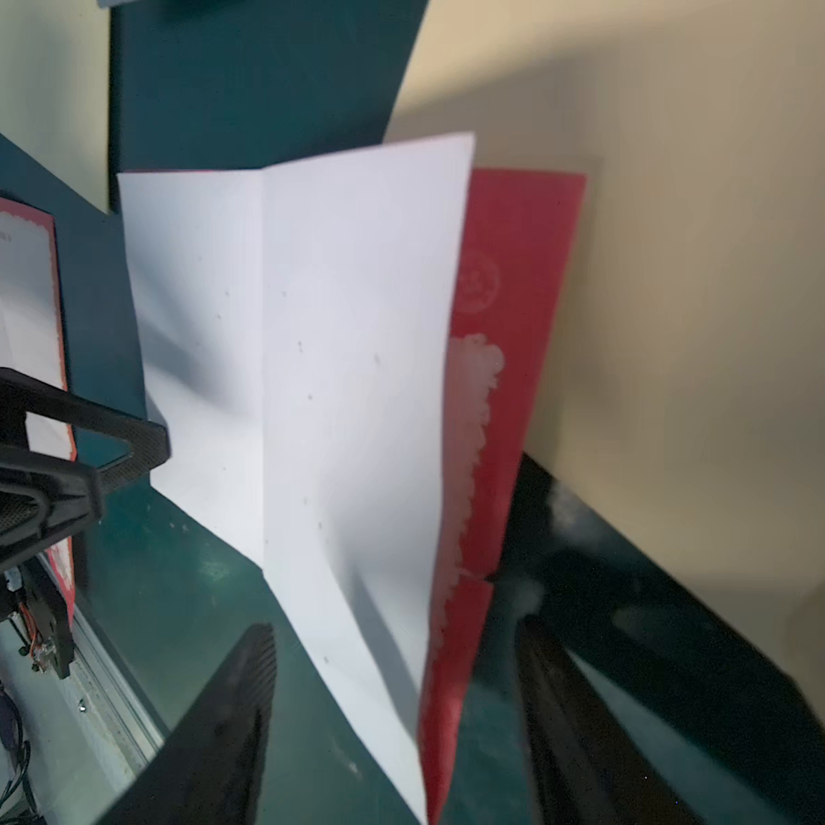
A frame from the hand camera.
What direction, left or right, puts the gripper in line with the paper at column 23, row 49?
A) right
B) left
B
How far back from the lens is the paper at column 23, row 49?
A) 0.207 m
B) 0.309 m
C) 0.687 m
D) 0.461 m
A
wrist cam says up or down from the gripper's centerline for the paper at column 23, row 49?
A) up
B) down
A
